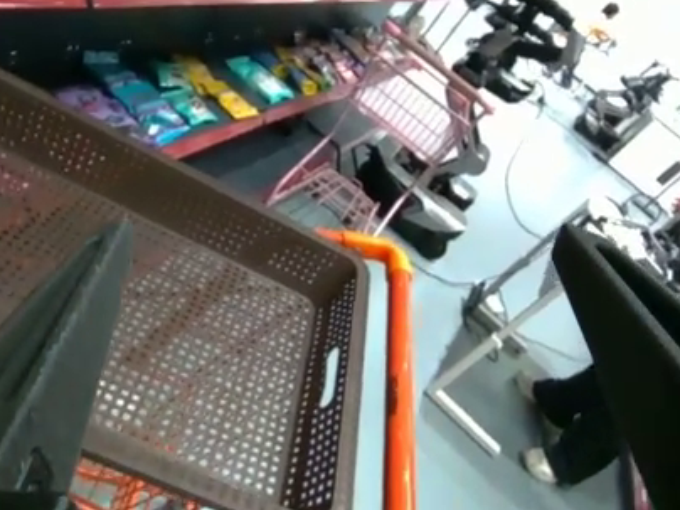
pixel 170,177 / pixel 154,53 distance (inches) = 34
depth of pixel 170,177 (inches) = 24
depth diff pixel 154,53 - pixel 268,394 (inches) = 30
